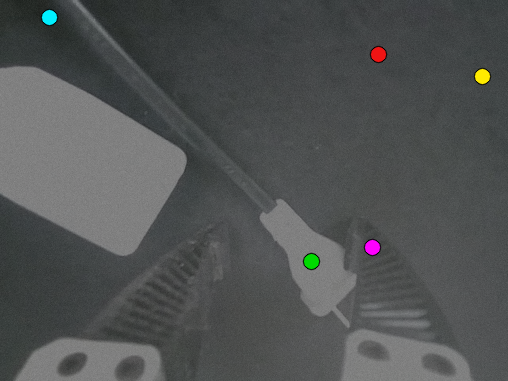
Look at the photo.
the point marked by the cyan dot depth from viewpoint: 4 inches.
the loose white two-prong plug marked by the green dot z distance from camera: 5 inches.
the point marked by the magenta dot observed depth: 4 inches.
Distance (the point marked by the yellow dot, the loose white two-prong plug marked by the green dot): 3 inches.
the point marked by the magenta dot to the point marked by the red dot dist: 2 inches.
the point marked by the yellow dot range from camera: 4 inches.
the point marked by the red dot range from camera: 4 inches.
